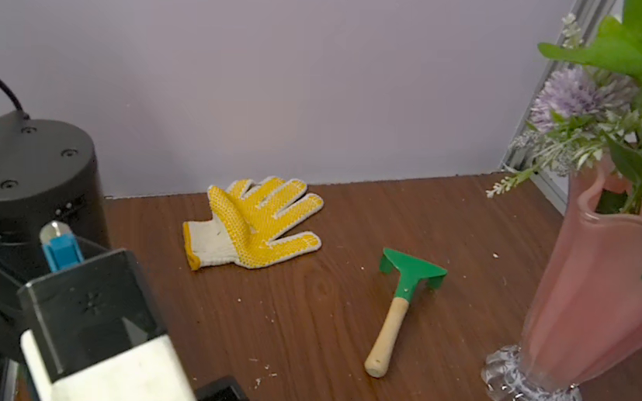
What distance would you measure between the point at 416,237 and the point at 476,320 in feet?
0.45

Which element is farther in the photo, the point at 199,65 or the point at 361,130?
the point at 361,130

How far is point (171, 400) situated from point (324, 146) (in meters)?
0.67

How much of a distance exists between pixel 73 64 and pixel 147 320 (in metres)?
0.57

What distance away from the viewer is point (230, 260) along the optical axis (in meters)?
0.62

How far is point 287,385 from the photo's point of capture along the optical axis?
0.50m

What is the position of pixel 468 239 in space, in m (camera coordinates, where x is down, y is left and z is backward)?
(0.055, -0.187, -0.739)

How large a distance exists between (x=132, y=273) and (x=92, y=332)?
0.78 inches

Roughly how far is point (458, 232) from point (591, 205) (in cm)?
34.0

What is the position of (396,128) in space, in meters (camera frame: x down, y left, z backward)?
(-0.088, -0.100, -0.811)

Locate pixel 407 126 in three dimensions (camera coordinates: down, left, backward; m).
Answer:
(-0.091, -0.116, -0.815)

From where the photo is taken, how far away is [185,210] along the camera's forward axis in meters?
0.68

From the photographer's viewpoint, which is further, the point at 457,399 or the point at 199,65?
the point at 199,65

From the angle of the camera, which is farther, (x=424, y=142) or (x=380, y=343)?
(x=424, y=142)

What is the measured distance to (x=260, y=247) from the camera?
642 mm

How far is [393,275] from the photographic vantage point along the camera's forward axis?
65.2cm

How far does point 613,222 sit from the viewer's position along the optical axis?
392mm

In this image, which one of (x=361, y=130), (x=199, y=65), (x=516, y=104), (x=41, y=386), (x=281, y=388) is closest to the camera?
(x=41, y=386)

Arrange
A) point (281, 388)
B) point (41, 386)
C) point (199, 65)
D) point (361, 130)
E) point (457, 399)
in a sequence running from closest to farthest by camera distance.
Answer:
point (41, 386), point (281, 388), point (457, 399), point (199, 65), point (361, 130)

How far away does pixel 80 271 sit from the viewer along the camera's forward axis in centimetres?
13.4

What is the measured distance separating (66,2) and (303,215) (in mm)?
364

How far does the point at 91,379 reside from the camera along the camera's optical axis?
4.70 inches

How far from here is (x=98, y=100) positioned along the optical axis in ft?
2.12
